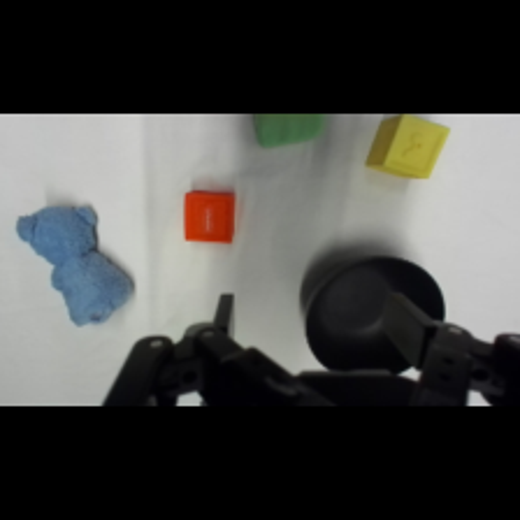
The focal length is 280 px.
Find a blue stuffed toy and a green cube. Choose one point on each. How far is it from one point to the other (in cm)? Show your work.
Blue stuffed toy: pixel (94, 289), depth ≈ 34.2 cm
Green cube: pixel (272, 131), depth ≈ 32.6 cm
Difference across the image ≈ 28.5 cm
Depth difference = 34.2 − 32.6 = 1.6 cm
Straight-line distance = √(difference across the image² + depth difference²) = √(28.5² + 1.6²) = 28.5 cm
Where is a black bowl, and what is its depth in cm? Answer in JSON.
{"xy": [344, 333], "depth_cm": 41.4}
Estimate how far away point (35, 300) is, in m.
0.407
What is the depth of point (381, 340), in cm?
40.8
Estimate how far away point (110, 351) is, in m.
0.432
